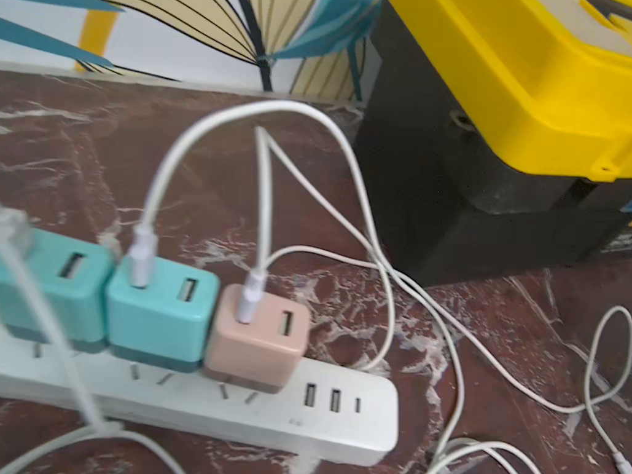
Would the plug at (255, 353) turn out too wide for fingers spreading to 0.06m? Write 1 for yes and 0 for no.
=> 0
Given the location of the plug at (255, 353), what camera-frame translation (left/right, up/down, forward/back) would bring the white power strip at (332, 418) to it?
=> 0.032m left, 0.038m up, 0.036m back
